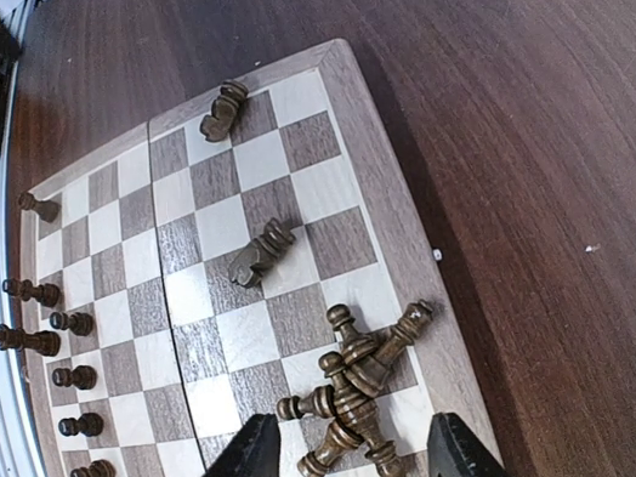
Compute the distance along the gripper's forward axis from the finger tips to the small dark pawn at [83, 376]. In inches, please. 3.2 inches more.
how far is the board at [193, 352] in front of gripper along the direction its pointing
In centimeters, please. 9.1 centimeters ahead.
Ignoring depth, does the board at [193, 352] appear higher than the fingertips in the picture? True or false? True.
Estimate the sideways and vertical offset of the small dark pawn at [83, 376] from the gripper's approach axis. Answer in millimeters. Move the gripper 160 millimeters to the left and 81 millimeters down.
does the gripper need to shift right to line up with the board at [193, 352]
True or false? false
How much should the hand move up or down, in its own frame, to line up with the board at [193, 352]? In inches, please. The gripper's vertical error to the board at [193, 352], expressed in its own frame, is 2.3 inches down.
